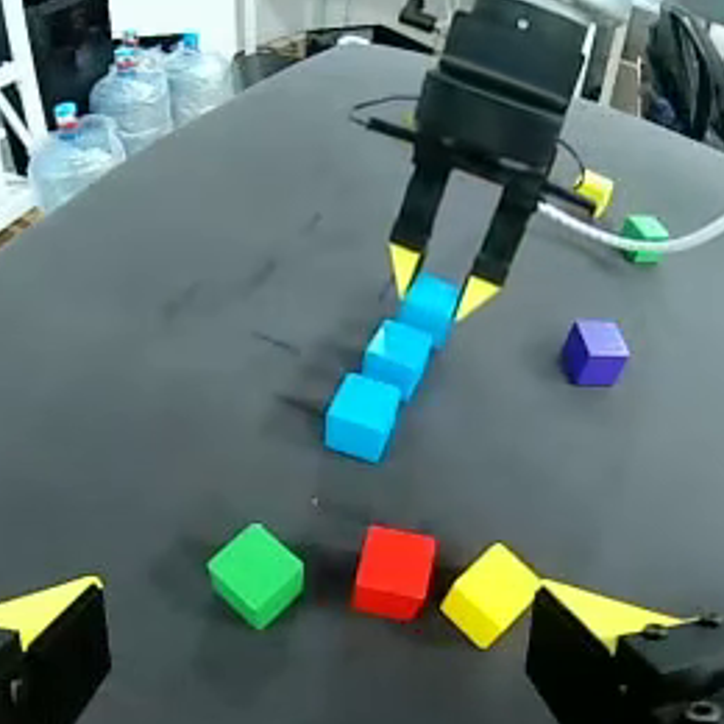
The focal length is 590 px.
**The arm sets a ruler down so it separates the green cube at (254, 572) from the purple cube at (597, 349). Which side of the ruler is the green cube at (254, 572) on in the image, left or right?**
left

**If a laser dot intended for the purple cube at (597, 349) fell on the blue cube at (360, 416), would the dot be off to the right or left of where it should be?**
left

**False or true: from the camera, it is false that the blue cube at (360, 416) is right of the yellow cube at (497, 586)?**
true

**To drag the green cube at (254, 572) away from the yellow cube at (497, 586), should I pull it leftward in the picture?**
yes

